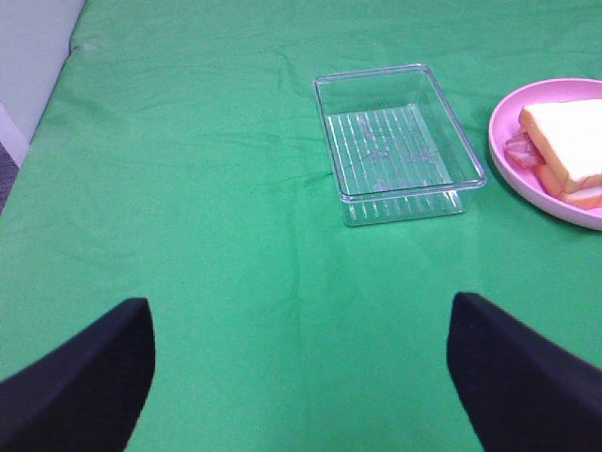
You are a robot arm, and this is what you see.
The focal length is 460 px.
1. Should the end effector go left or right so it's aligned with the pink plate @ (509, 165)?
Right.
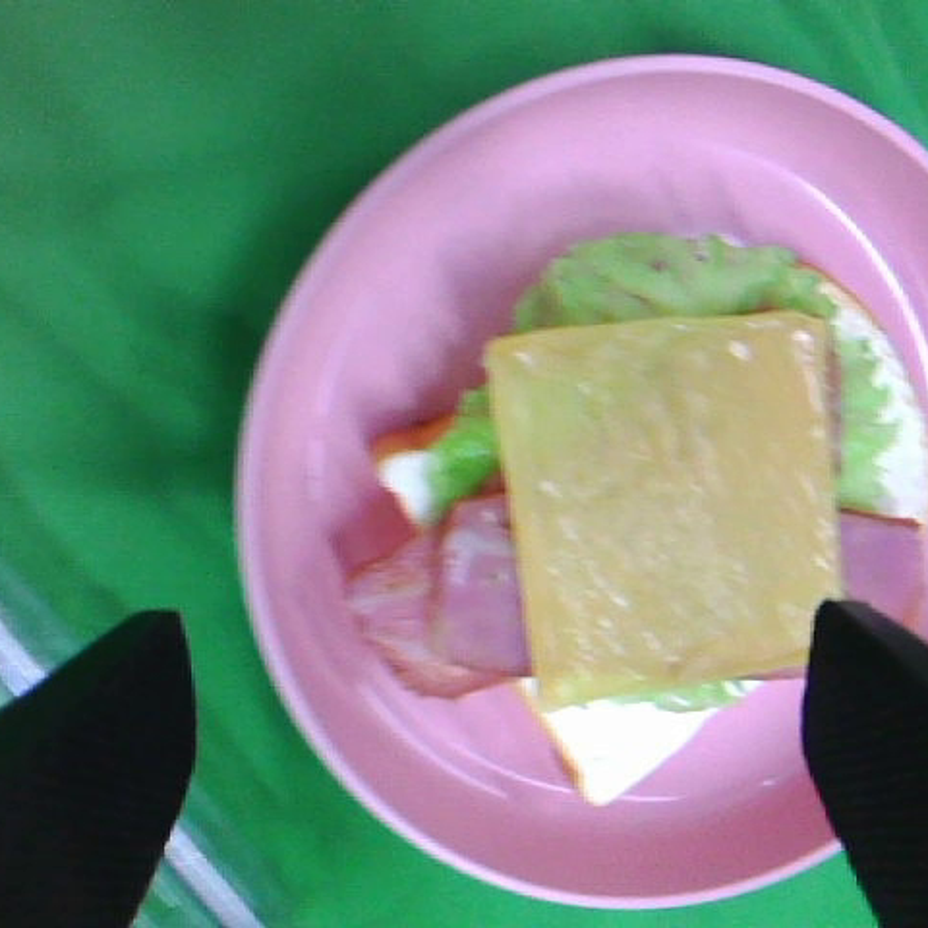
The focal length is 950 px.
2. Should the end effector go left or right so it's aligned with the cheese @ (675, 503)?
Right.
